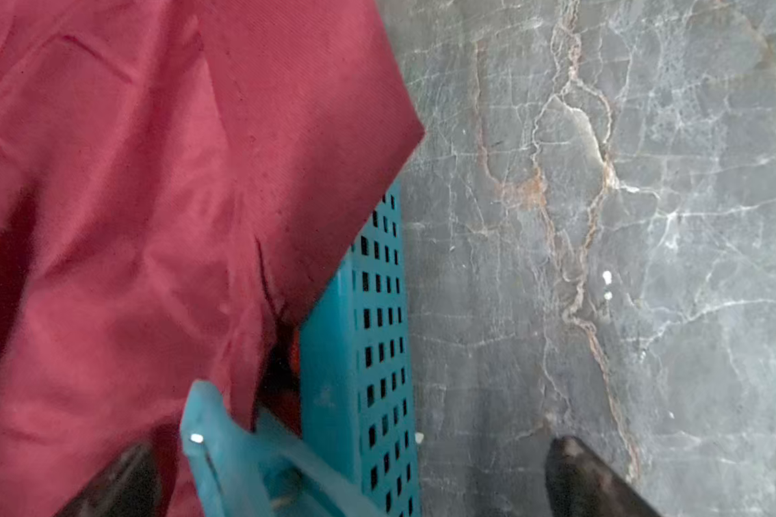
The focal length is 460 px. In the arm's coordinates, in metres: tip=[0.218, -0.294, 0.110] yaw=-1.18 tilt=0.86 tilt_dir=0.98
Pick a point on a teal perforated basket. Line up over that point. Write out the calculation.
Teal perforated basket: at (340, 362)
Where the gripper would land: (352, 462)
Gap right in the image: about -0.001 m
Gap up in the image: about 0.019 m
Image right, in the arm's axes = (cos(yaw), sin(yaw)) = (cos(-1.18), sin(-1.18)) = (0.381, -0.925)
Image up, in the arm's axes = (-sin(yaw), cos(yaw)) = (0.925, 0.381)
Move = gap right * image right + gap up * image up = -0.001 * (0.381, -0.925) + 0.019 * (0.925, 0.381) = (0.017, 0.008) m
Goal = tip + move = (0.218, -0.294) + (0.017, 0.008) = (0.235, -0.286) m
Distance to move = sqrt(0.017^2 + 0.008^2) = 0.019 m
Lined up before the move (within 0.02 m)? 0.019 < 0.02, so yes
